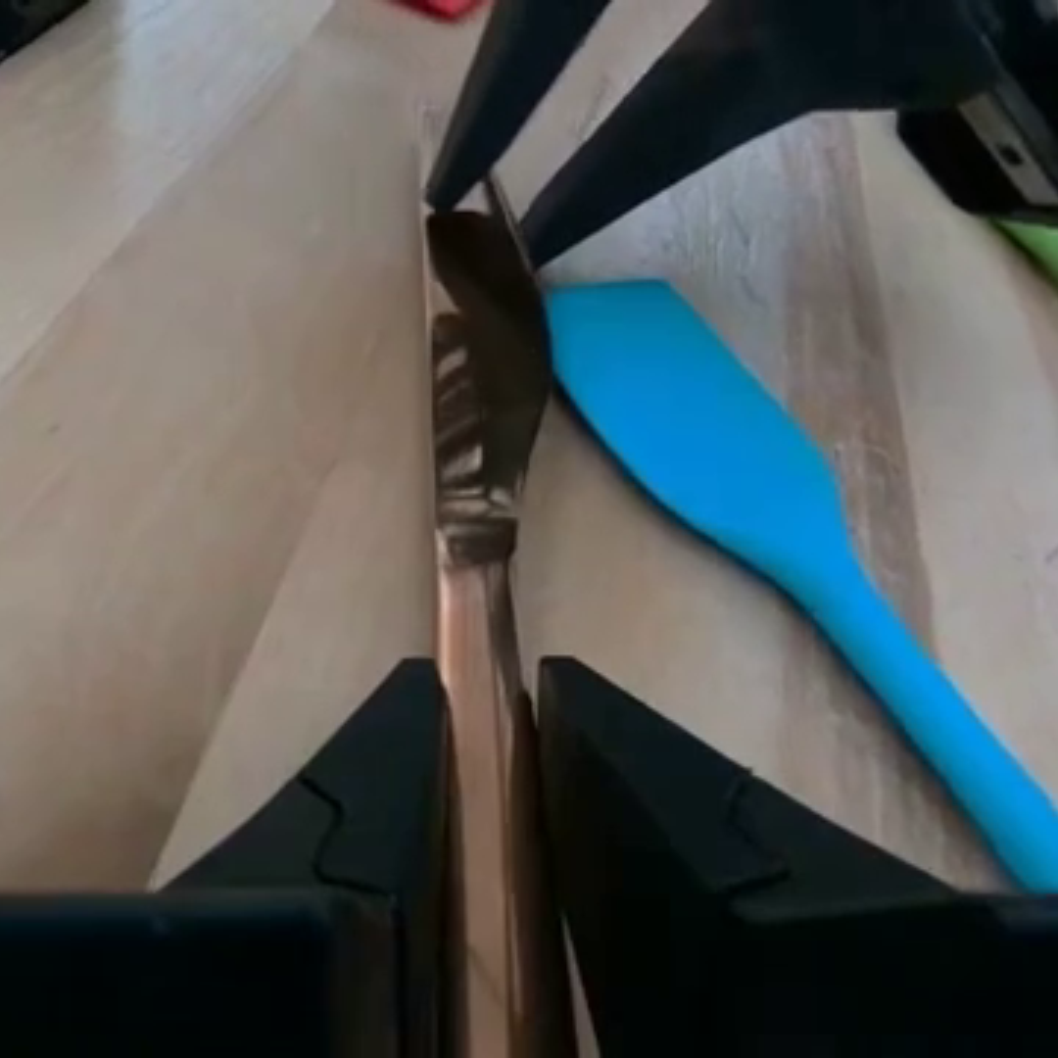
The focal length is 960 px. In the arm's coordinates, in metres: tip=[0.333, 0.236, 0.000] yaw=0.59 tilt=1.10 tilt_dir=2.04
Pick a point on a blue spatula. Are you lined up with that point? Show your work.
Blue spatula: pixel (703, 439)
Going straight down, the gripper lands at: (479, 704)
Error right in the image ≈ 0.040 m
Error up in the image ≈ 0.054 m
Image right, in the arm's axes = (cos(yaw), sin(yaw)) = (cos(0.59), sin(0.59)) = (0.831, 0.556)
Image up, in the arm's axes = (-sin(yaw), cos(yaw)) = (-0.556, 0.831)
Move = error right × image right + error up × image up = 0.040 × (0.831, 0.556) + 0.054 × (-0.556, 0.831) = (0.003, 0.067) m
Goal = tip + move = (0.333, 0.236) + (0.003, 0.067) = (0.336, 0.303) m
Length of the move = √(0.003² + 0.067²) = 0.067 m
Lined up (within 0.02 m)? 0.067 ≥ 0.02, so no
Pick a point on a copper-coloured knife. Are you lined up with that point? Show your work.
Copper-coloured knife: pixel (489, 339)
Going straight down, the gripper lands at: (479, 704)
Error right in the image ≈ 0.003 m
Error up in the image ≈ 0.060 m
Image right, in the arm's axes = (cos(yaw), sin(yaw)) = (cos(0.59), sin(0.59)) = (0.831, 0.556)
Image up, in the arm's axes = (-sin(yaw), cos(yaw)) = (-0.556, 0.831)
Move = error right × image right + error up × image up = 0.003 × (0.831, 0.556) + 0.060 × (-0.556, 0.831) = (-0.031, 0.052) m
Goal = tip + move = (0.333, 0.236) + (-0.031, 0.052) = (0.302, 0.288) m
Length of the move = √((-0.031)² + 0.052²) = 0.061 m
Lined up (within 0.02 m)? 0.061 ≥ 0.02, so no
